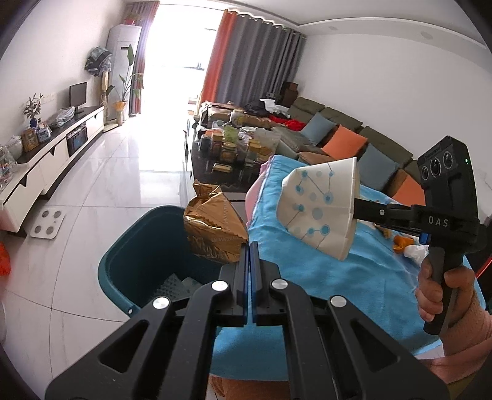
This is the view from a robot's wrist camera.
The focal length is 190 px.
Q1. Please state where the crumpled gold wrapper is relative to the camera as three numbers (x, y, z) in inches, using axes x right, y up, z backward.
A1. (-0.9, -0.7, -4.8)

